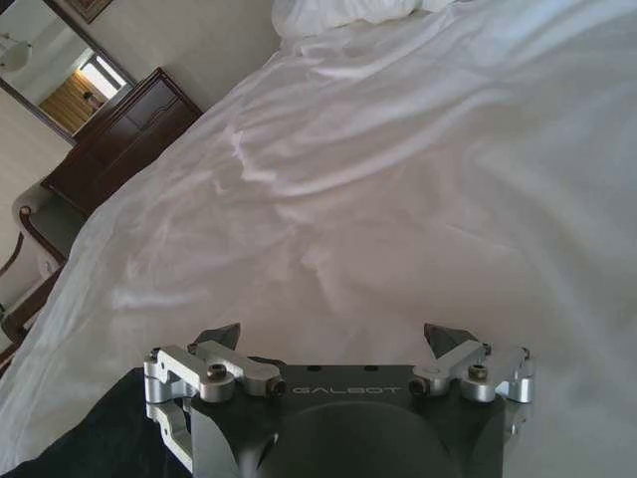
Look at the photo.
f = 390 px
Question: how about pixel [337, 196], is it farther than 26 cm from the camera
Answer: yep

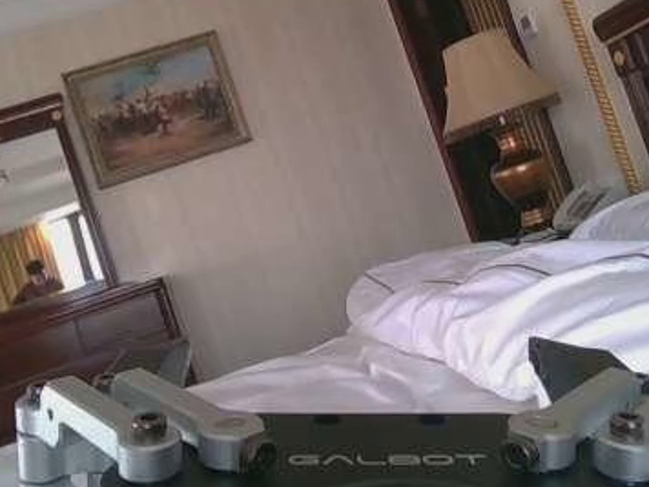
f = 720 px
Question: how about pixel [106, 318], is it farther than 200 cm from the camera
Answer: yep

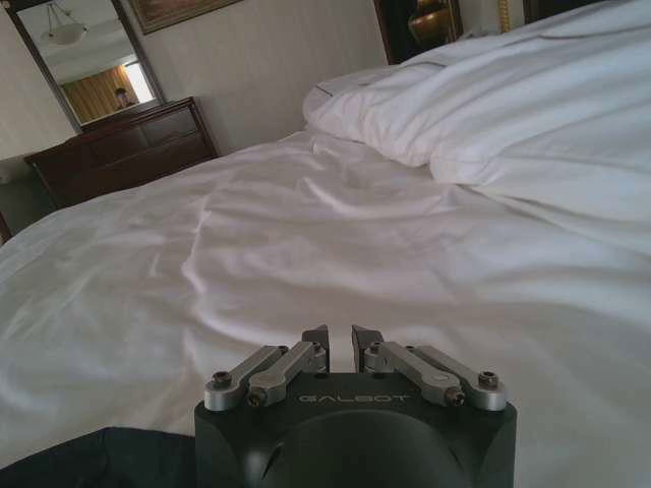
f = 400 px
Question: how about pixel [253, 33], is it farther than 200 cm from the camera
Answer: yep

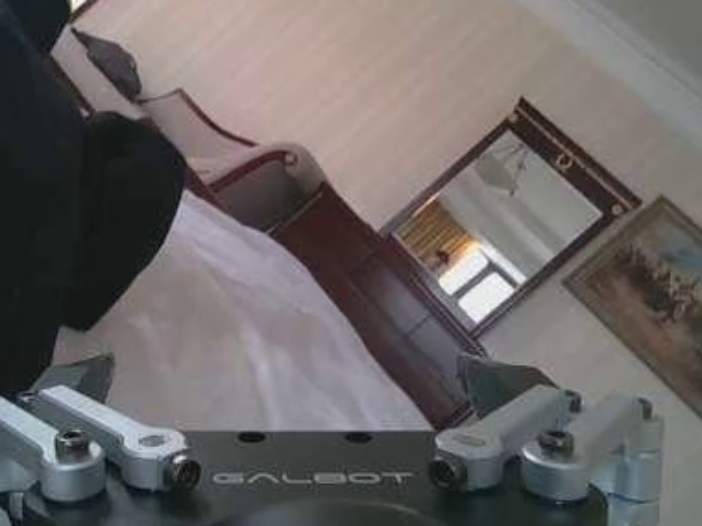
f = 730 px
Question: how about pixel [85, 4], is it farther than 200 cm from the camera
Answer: yep

